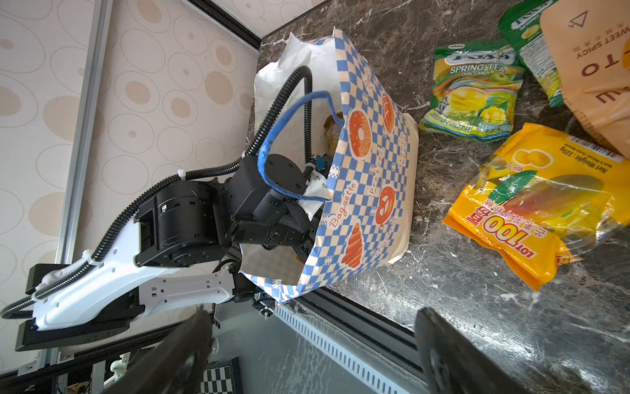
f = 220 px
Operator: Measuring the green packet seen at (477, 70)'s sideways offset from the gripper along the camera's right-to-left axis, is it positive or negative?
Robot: negative
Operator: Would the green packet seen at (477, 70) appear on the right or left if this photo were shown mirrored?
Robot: left
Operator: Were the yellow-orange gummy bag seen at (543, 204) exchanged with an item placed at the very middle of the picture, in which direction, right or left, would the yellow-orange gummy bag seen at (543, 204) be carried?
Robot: left
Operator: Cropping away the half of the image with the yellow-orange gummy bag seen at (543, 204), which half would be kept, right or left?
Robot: left
